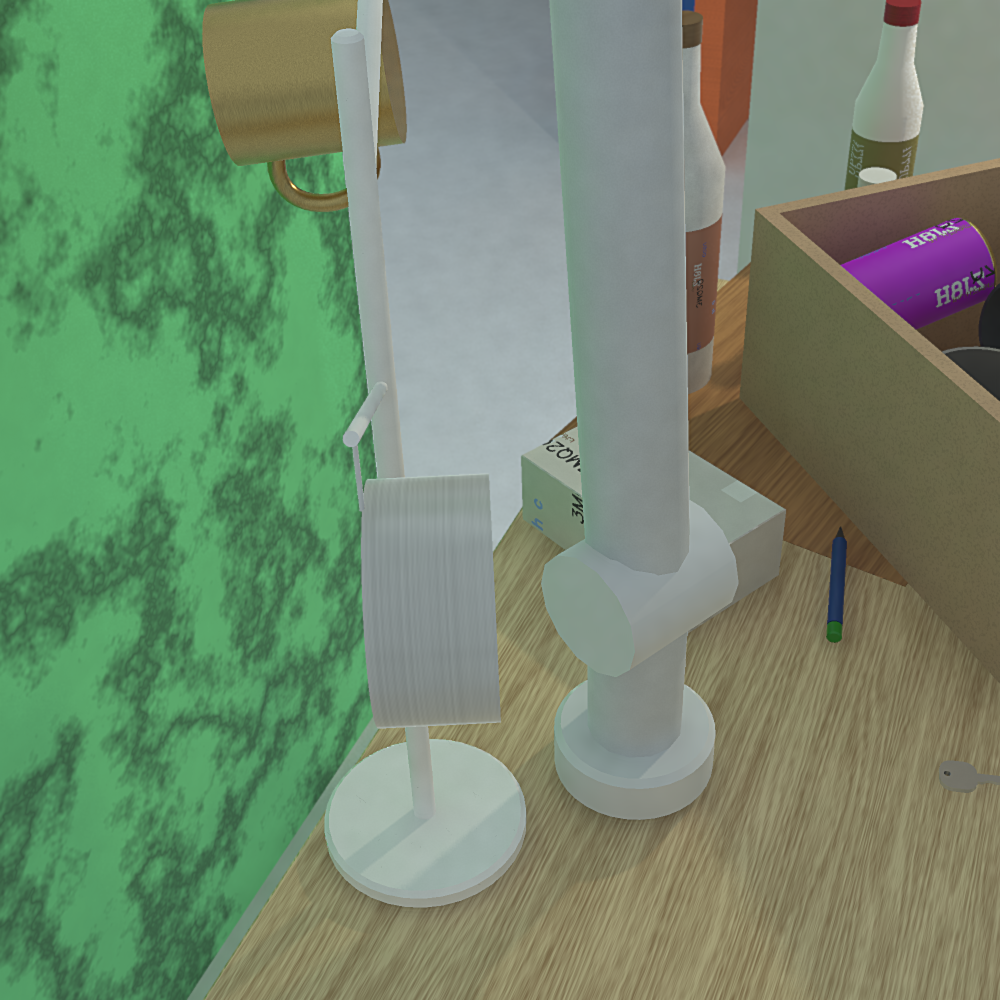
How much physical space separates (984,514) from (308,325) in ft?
2.520

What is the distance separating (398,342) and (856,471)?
1604mm

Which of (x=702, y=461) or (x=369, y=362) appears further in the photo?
(x=702, y=461)

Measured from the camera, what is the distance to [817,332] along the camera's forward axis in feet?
3.369

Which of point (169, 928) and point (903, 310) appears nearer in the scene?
point (903, 310)

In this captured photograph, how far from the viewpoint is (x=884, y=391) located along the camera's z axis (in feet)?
3.149

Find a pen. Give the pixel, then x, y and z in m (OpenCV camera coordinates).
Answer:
(836, 588), at (0.229, 0.060, 0.974)

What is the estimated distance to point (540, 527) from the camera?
104.4 cm

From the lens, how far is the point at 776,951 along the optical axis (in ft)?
2.507

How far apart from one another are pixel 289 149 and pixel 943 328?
26.18 inches

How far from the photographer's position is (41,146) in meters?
1.017

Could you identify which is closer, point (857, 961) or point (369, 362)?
point (369, 362)

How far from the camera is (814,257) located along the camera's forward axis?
3.314ft

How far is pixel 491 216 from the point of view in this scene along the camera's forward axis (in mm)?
2915

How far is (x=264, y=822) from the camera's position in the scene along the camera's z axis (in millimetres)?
1599

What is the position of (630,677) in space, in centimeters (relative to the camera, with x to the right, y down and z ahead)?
(7.2, 9.8, 78.9)

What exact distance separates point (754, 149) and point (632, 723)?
93.4 cm

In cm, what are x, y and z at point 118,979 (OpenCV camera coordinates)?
(-36.6, 46.0, 137.3)
